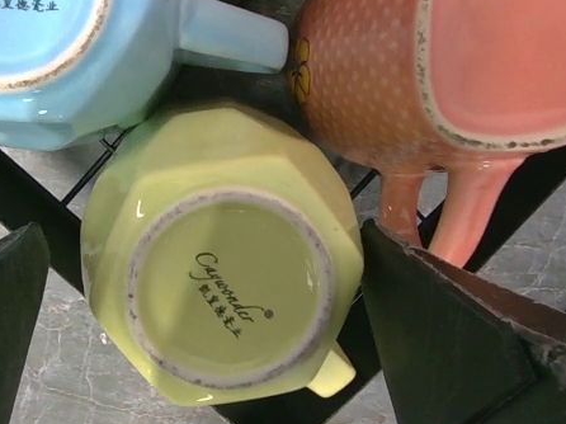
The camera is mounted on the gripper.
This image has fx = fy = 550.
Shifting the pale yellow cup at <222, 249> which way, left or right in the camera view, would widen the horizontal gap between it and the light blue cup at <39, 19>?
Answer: right
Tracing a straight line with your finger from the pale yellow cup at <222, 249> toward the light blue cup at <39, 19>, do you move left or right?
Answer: left
